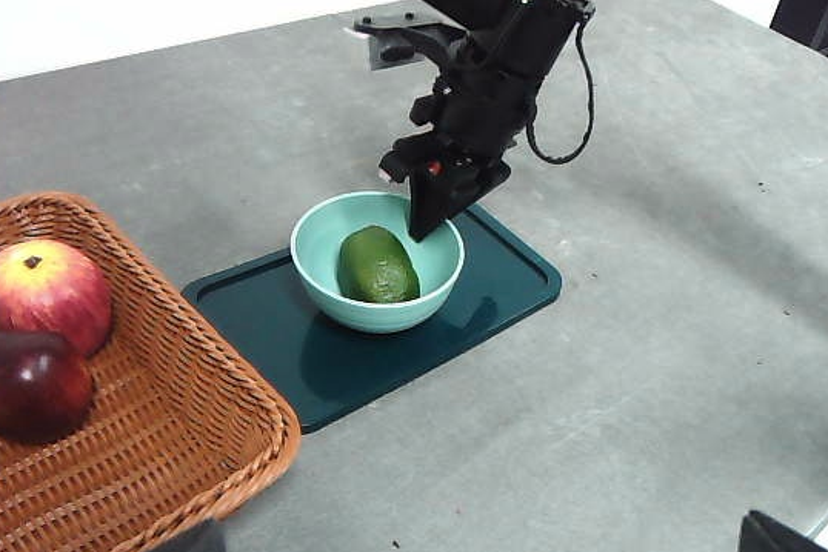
The estimated width of the dull green avocado is 53 mm.
The dark maroon fruit near (33, 385) and the dull green avocado near (377, 265) sit about 223 mm from each other.
The distance of the wicker basket near (151, 443) from the dark tray near (367, 359) is about 150 mm.
